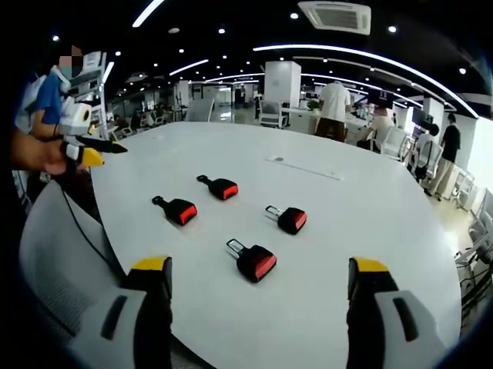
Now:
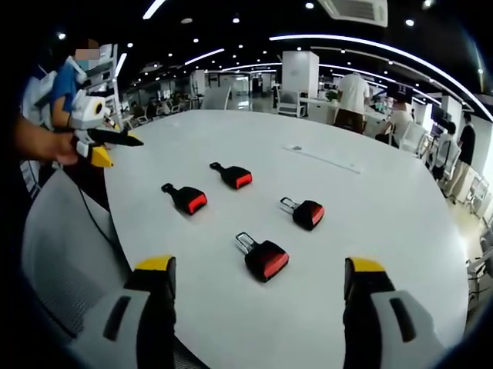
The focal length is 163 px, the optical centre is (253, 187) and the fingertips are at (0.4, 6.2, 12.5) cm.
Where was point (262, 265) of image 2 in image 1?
[253, 268]
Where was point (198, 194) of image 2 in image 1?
[188, 206]
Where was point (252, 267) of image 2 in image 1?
[243, 269]
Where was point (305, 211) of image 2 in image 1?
[289, 217]
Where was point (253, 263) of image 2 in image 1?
[245, 266]
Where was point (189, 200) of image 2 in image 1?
[181, 211]
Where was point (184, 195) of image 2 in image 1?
[175, 207]
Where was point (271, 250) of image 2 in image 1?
[260, 253]
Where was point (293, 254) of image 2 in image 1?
[279, 257]
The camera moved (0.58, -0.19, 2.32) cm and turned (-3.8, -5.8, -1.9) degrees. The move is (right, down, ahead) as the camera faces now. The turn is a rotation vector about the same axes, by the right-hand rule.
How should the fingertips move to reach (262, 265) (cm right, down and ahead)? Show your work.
Match in image 1: (253, 268)
Lens distortion: small
Without the rotation = (253, 268) rotated by (3.8, 5.8, 1.9) degrees = (267, 255)
Disparity in y = 255 − 265 = -10 px
Pixels from centre = 255 − 187 = 68 px
Depth = (focal length × move down − pixels from centre × move ahead) / disparity = (163 × (-0.19) − 68 × 2.32) / (-10) = (-30.97 − 157.76) / (-10) = -188.73 / (-10) = 18.9 cm
Right of the camera ≈ 1.2 cm
Down from the camera ≈ 10.0 cm
From the fingertips = (right, down, depth) − fingertips = (1.2, 10.0, 18.9) − (0.4, 6.2, 12.5) = (0.8, 3.8, 6.4) cm
Between the fingers? no
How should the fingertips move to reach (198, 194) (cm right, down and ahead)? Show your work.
Match in image 1: (188, 206)
Lens distortion: small
Without the rotation = (188, 206) rotated by (3.8, 5.8, 1.9) degrees = (206, 193)
Disparity in x = 206 − 198 = 8 px, too small to triangulate
Depth ≈ 31.1 cm
Right of the camera ≈ -11.0 cm
Down from the camera ≈ 1.4 cm
From the fingertips = (right, down, depth) − fingertips = (-11.0, 1.4, 31.1) − (0.4, 6.2, 12.5) = (-11.4, -4.8, 18.6) cm
Between the fingers? no
